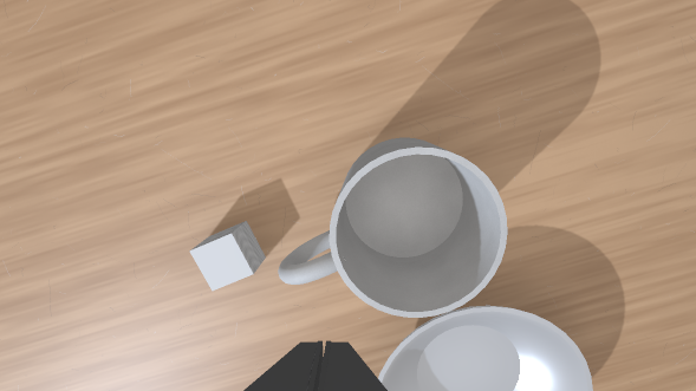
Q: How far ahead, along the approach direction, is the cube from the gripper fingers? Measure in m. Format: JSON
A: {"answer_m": 0.125}
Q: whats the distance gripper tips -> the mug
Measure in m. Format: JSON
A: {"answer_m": 0.152}
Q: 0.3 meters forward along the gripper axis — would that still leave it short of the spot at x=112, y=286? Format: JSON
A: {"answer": false}
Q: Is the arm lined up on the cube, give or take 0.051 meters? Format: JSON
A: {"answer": false}
